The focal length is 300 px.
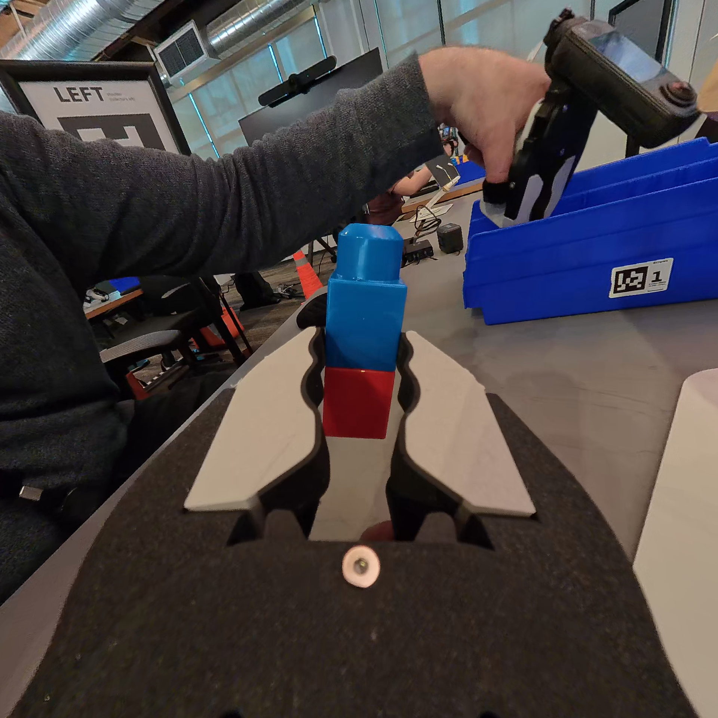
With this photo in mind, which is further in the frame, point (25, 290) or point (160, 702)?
point (25, 290)

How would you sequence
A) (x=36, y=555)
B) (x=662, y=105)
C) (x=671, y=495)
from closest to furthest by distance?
(x=671, y=495), (x=662, y=105), (x=36, y=555)

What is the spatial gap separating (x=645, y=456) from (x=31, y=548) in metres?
0.44

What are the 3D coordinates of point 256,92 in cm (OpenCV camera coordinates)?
(-147.3, -383.7, 433.9)

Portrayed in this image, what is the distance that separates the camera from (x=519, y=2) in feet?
11.03

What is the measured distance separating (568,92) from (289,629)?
14.59 inches

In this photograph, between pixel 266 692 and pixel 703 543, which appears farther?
pixel 703 543

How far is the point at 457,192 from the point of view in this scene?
1.59m

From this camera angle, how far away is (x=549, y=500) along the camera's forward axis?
0.06m

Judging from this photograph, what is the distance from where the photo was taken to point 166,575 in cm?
5.1

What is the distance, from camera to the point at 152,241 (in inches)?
12.96

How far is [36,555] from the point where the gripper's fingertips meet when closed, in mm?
323

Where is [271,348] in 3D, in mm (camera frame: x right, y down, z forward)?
(-139, -17, 478)

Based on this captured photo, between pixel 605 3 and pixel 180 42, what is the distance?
15.712 feet

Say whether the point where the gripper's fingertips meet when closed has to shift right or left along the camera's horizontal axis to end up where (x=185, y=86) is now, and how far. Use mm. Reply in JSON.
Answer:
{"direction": "left", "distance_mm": 2500}

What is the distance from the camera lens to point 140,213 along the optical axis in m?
0.31

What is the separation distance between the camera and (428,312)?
0.42m

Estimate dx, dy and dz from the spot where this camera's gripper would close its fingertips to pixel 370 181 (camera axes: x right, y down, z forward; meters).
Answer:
(0.012, -0.180, 0.182)

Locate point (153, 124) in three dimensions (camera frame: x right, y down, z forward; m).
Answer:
(-0.418, -0.477, 0.613)

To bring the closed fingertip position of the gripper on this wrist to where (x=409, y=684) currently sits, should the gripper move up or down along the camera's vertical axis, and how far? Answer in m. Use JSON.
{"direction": "down", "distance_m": 0.052}

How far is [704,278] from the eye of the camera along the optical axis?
0.25 metres

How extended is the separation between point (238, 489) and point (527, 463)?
0.07 meters

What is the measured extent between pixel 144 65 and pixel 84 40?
12.905 ft

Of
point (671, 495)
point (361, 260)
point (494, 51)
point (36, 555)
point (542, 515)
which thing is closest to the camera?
point (542, 515)

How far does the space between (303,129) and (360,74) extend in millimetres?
3635

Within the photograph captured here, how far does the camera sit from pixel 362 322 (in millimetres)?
124

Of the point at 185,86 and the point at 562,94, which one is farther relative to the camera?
the point at 185,86
